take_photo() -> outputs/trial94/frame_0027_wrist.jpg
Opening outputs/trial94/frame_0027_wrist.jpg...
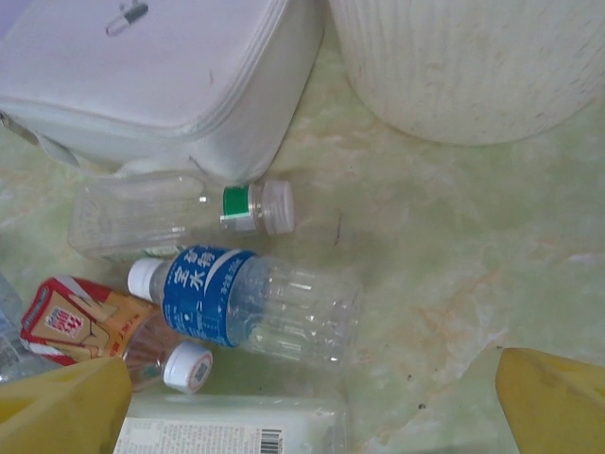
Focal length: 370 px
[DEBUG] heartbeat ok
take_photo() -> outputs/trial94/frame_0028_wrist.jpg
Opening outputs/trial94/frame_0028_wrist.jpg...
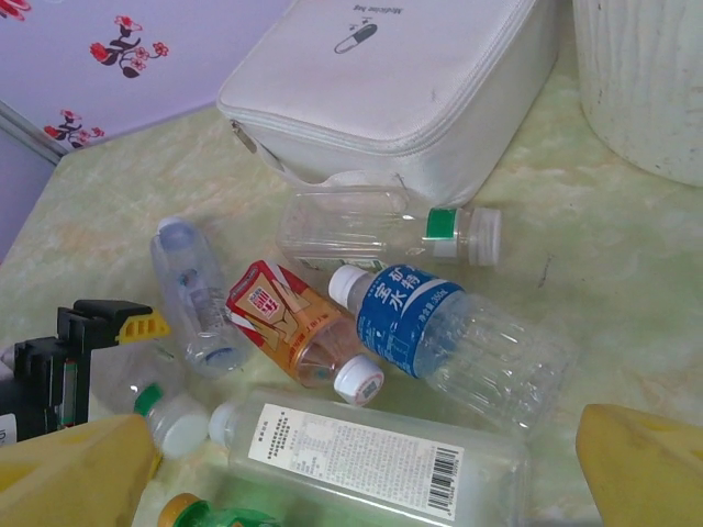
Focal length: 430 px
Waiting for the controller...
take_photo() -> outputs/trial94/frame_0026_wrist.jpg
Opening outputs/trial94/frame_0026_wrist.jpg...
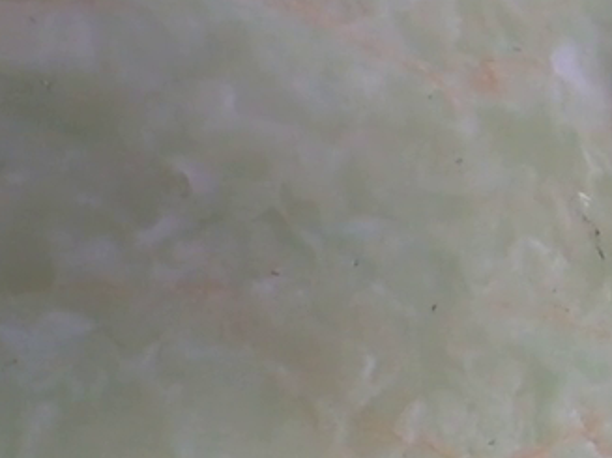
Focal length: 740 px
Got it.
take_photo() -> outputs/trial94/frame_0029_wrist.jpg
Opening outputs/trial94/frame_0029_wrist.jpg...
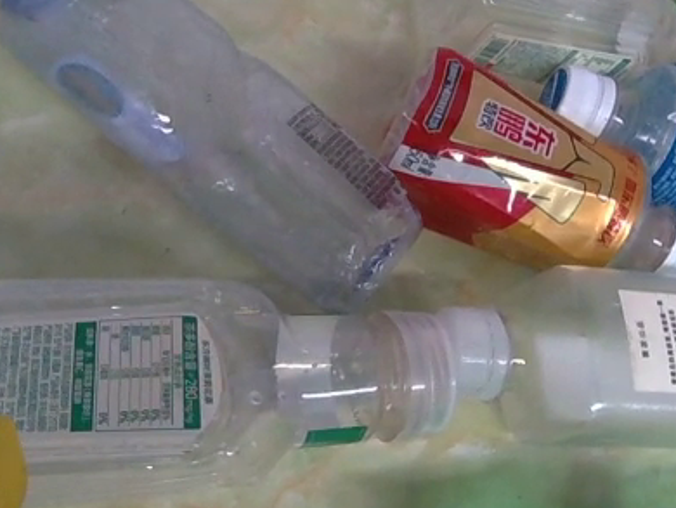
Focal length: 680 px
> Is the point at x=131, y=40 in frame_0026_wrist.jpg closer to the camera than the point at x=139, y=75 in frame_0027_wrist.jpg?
Yep.
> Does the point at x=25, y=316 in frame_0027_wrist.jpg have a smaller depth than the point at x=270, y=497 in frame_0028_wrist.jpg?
Yep.
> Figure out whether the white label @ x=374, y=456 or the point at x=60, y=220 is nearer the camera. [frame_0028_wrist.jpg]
The white label @ x=374, y=456.
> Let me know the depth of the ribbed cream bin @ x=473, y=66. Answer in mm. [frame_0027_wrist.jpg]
~207 millimeters.
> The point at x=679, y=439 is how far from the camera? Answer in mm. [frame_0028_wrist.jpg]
~72 millimeters.
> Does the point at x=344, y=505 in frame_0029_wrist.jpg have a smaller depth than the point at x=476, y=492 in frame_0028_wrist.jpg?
Nope.
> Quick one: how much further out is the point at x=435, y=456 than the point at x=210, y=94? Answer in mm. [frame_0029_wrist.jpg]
~33 millimeters.
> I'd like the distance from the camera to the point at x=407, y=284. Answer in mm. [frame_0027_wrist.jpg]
~261 millimeters.
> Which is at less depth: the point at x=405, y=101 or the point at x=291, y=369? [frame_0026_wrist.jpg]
The point at x=291, y=369.
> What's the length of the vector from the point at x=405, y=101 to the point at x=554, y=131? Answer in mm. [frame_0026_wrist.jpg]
~64 millimeters.
